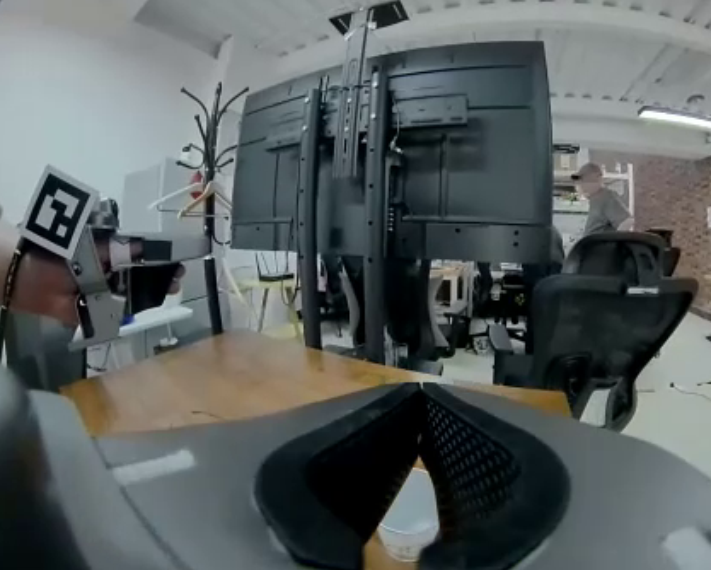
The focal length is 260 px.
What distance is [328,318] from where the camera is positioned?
288.3 centimetres

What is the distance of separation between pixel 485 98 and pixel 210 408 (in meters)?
0.912

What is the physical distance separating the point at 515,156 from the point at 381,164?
1.092 ft

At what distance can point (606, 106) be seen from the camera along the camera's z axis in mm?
1553

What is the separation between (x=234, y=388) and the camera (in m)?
0.532

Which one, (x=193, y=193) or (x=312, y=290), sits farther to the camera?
(x=193, y=193)

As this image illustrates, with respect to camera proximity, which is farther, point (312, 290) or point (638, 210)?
point (638, 210)

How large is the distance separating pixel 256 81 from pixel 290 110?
1.747m

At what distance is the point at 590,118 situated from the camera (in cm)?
176.6

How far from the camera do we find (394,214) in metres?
0.661

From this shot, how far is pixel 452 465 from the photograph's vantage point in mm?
82

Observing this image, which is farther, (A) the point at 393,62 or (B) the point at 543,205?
(A) the point at 393,62

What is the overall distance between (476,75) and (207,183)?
1.015 m

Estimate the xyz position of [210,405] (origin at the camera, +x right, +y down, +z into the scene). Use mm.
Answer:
(-285, 227, 468)

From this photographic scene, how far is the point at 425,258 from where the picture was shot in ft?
2.070

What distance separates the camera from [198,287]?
4.858 feet

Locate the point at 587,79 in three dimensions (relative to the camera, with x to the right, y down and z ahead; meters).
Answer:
(2.141, -2.058, 1.371)

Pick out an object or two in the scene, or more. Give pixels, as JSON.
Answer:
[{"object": "cup", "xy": [404, 517]}]
